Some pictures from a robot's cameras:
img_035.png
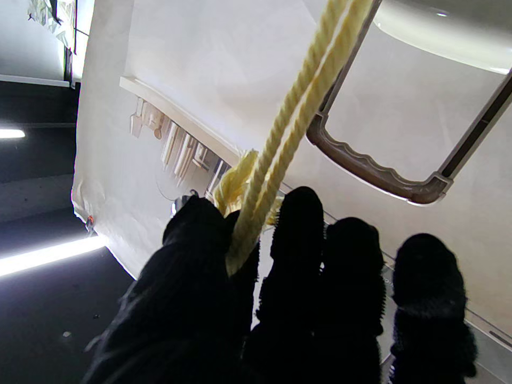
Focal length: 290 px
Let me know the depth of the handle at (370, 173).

around 21.3 centimetres

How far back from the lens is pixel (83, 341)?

around 183.6 centimetres

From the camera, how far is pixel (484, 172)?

around 35.4 centimetres

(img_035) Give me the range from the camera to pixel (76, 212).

around 97.5 centimetres

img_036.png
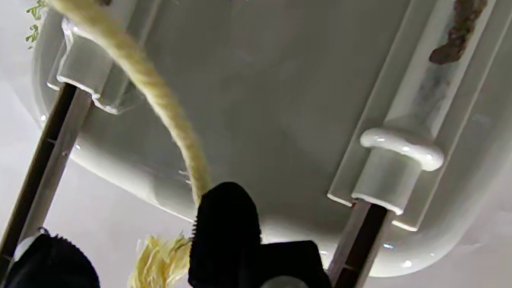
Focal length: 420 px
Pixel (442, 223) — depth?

around 14.4 centimetres

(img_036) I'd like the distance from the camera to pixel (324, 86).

around 14.4 centimetres

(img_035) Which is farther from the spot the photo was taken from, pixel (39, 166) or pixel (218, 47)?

pixel (39, 166)

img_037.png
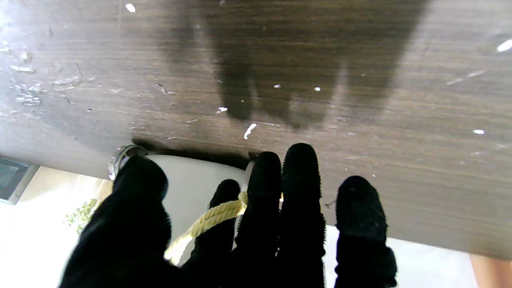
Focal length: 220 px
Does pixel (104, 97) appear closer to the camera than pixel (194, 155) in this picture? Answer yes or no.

yes

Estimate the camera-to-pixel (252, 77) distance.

around 13.5 centimetres

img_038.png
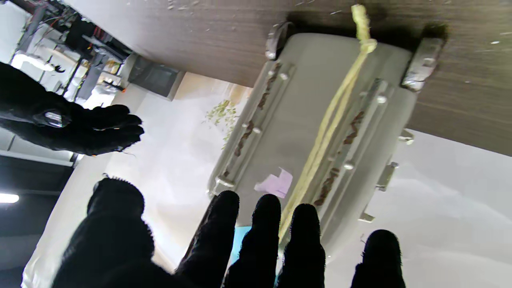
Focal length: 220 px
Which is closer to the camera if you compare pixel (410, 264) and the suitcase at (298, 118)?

the suitcase at (298, 118)

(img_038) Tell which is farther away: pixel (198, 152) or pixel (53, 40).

pixel (53, 40)

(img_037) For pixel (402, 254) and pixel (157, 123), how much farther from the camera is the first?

around 16.7 centimetres

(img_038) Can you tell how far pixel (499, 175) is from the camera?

around 34.8 centimetres

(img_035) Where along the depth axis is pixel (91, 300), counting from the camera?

around 205.0 centimetres

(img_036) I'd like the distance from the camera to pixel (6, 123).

around 41.9 centimetres

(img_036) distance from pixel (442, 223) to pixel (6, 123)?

around 42.8 centimetres

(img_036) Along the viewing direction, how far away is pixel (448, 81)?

around 13.5 centimetres

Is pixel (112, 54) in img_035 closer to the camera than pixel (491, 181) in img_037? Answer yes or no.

no

